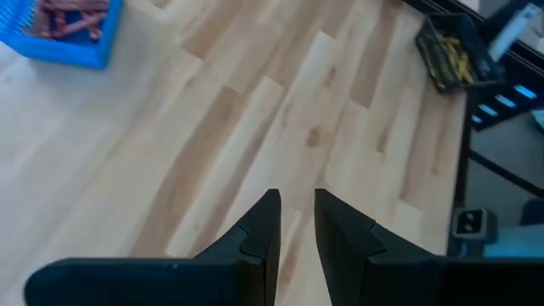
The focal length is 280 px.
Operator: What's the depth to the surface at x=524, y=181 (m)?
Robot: 1.55
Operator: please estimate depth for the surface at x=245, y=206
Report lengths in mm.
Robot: 348
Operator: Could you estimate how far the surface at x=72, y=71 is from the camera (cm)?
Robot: 34
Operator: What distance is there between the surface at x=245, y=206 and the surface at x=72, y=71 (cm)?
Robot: 27
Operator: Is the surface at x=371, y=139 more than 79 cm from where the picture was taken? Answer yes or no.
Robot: No
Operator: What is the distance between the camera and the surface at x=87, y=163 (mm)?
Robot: 314
